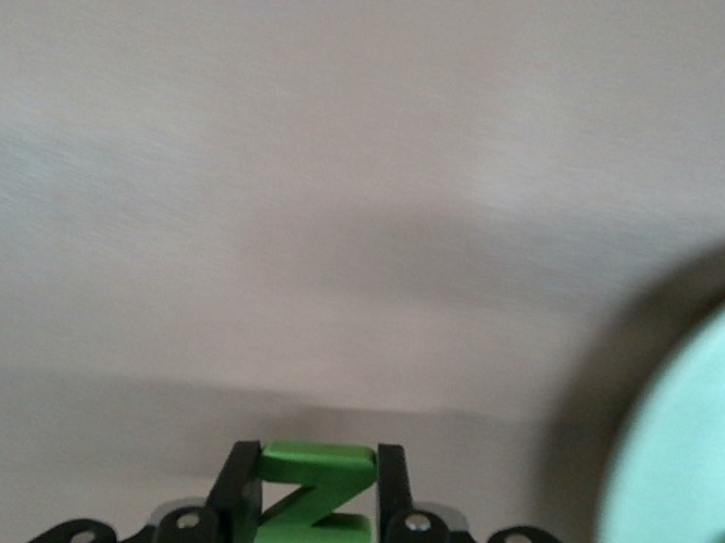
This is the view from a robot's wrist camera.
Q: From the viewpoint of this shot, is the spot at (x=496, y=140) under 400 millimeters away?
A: yes
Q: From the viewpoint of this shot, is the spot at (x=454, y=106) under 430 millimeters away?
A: yes
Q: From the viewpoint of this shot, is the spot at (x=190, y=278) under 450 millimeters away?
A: yes
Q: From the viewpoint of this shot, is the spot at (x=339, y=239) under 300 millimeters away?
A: yes
